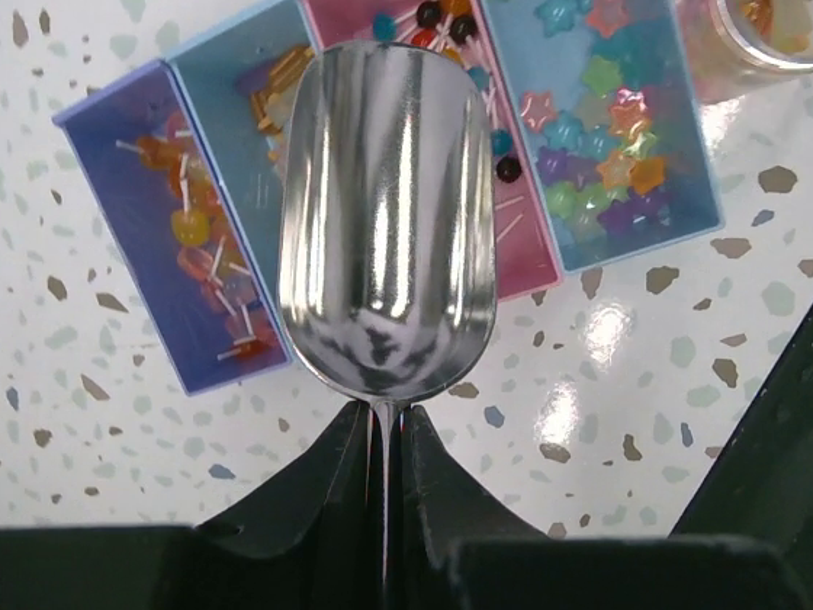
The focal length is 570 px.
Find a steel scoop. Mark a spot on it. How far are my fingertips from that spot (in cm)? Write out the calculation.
Where the fingertips would meet: pixel (385, 412), depth ≈ 14.8 cm
Steel scoop: pixel (386, 227), depth ≈ 12.9 cm
Forward = object depth - fingertip depth = 12.9 - 14.8 = -1.9 cm
Right of the fingertips ≈ 0.1 cm
Down from the fingertips ≈ -4.5 cm
Straight-line distance = √(forward² + right² + down²) = √((-1.9)² + 0.1² + (-4.5)²) = 4.9 cm
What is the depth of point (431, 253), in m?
0.132
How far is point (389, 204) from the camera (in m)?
0.129
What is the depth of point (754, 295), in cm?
31.9
